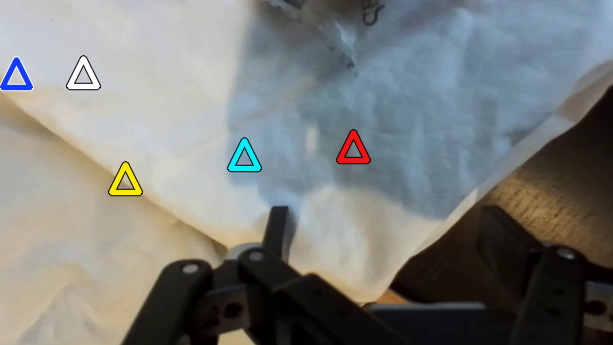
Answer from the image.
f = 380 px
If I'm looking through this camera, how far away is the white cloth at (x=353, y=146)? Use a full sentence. As far as I can tell, the white cloth at (x=353, y=146) is 14.6 cm from the camera.
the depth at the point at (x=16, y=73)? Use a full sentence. The depth at the point at (x=16, y=73) is 14.2 cm.
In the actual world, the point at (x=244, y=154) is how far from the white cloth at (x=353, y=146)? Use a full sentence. The estimated distance from the white cloth at (x=353, y=146) to the point at (x=244, y=154) is 4.5 cm.
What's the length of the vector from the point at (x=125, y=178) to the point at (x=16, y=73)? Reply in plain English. Straight-line distance, the point at (x=125, y=178) to the point at (x=16, y=73): 5.3 cm.
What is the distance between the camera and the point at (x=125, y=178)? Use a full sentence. The point at (x=125, y=178) has a depth from the camera of 15.6 cm.
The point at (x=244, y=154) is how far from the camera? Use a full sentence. In this image, the depth of the point at (x=244, y=154) is roughly 15.6 cm.
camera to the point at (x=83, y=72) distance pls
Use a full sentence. The picture puts the point at (x=83, y=72) at a depth of 14.7 cm.
